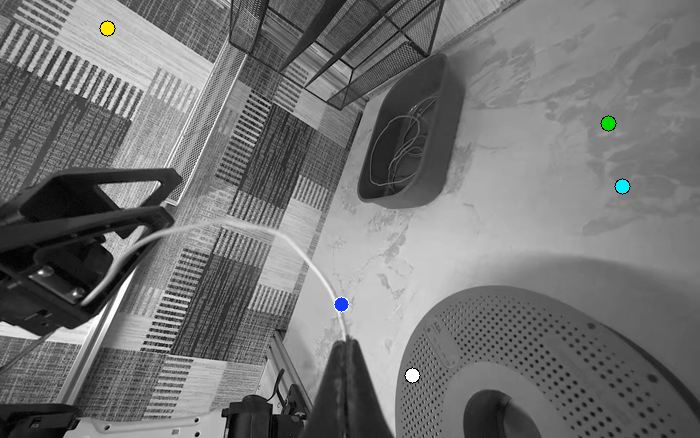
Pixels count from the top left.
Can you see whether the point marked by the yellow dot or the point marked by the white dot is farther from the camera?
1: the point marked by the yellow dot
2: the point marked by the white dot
1: the point marked by the yellow dot
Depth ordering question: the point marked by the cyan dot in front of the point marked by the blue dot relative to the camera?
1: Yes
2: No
1: Yes
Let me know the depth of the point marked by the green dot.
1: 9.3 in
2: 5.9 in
1: 9.3 in
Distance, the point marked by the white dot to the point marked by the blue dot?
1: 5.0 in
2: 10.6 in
2: 10.6 in
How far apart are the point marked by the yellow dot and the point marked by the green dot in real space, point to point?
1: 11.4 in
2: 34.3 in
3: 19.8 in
2: 34.3 in
